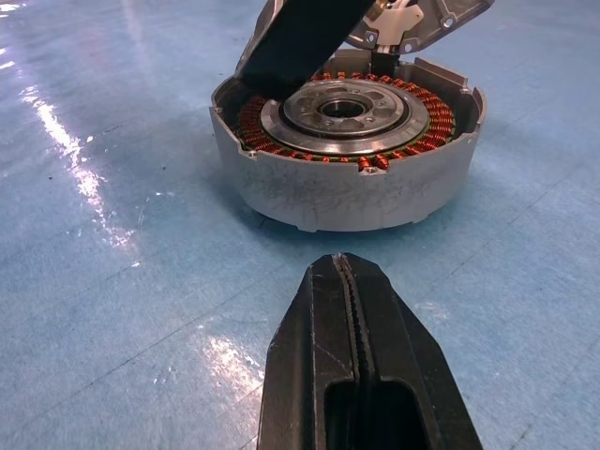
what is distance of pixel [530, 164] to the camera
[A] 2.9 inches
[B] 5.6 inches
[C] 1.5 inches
[B]
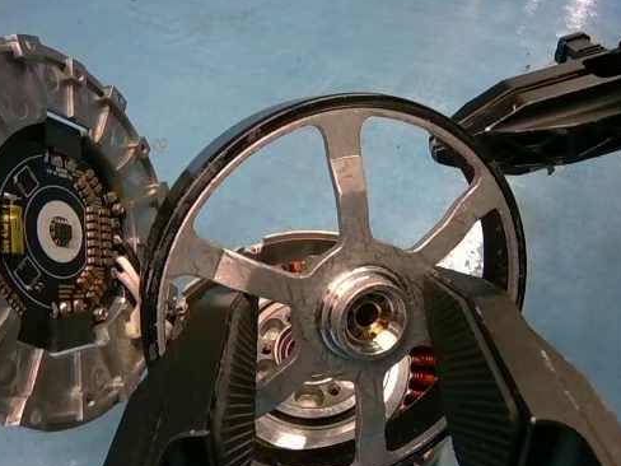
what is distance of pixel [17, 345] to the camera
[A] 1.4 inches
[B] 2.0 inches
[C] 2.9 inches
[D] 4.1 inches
[D]
